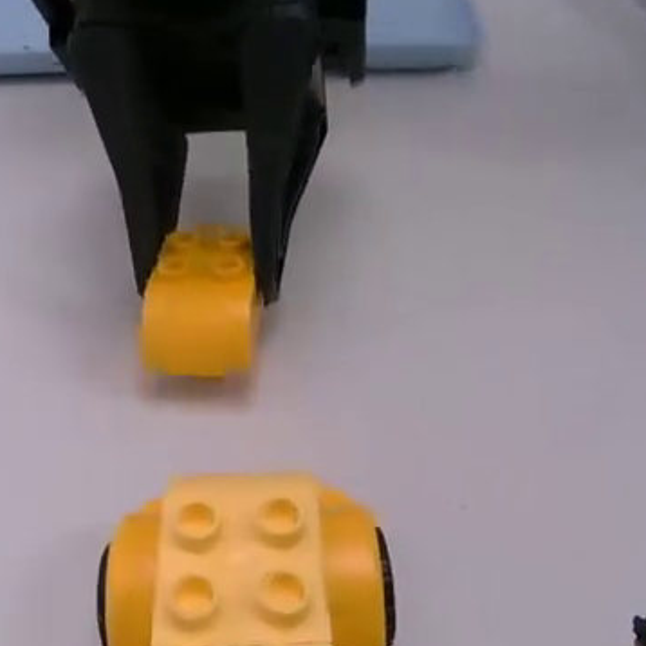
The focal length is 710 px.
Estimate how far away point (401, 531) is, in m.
0.185
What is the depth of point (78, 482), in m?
0.199
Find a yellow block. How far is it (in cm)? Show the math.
Position in the image: (201, 302)
Edge pixels: (145, 297), (259, 306)
Apparent size = sqrt((259 - 145)^2 + (306 - 297)^2) = 114 px
Physical size: about 3.3 cm
Depth = focal length * physical size / apparent size = 710 * 3.3 / 114 = 20.6 cm
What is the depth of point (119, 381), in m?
0.227
